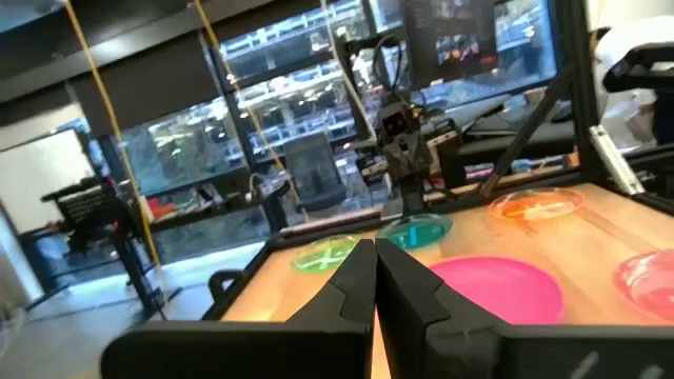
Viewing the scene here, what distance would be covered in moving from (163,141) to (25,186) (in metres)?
1.46

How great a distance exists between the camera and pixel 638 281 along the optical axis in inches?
15.23

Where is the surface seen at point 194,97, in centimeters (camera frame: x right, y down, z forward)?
(-136.7, -90.0, 318.5)

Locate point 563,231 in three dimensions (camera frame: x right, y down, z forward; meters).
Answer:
(0.360, 0.061, 0.543)

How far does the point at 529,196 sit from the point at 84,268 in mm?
4375

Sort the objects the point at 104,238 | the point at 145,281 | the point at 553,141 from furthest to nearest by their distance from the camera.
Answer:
the point at 145,281
the point at 104,238
the point at 553,141

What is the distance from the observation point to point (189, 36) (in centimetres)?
304.8

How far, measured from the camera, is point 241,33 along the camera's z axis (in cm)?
304.7

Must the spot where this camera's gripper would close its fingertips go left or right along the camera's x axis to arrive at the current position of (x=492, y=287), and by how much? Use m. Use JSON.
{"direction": "right", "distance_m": 0.191}

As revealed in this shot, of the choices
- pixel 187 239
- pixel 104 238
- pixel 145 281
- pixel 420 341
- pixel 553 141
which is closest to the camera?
pixel 420 341

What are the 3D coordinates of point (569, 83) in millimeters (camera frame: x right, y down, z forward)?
(449, -215, 661)

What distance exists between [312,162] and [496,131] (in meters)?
2.18

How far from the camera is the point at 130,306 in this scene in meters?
3.04

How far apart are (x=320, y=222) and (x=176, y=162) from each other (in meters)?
2.96

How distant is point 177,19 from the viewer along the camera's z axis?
116.15 inches

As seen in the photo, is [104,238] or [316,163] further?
[316,163]

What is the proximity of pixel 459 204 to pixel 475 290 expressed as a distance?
1.078 feet

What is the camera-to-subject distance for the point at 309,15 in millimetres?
2983

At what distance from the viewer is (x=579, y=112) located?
663 millimetres

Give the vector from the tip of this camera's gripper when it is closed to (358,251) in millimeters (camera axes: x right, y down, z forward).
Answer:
(-5, -3, -15)

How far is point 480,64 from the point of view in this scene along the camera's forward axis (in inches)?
47.44

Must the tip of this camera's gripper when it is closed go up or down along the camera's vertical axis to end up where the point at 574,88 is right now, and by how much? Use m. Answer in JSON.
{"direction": "up", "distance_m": 0.222}

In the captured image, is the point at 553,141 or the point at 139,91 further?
the point at 139,91

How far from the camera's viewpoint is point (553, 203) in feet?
2.11

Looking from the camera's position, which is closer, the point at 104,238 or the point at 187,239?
the point at 104,238

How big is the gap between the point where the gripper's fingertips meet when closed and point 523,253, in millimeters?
492

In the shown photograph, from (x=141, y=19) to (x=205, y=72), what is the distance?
0.67m
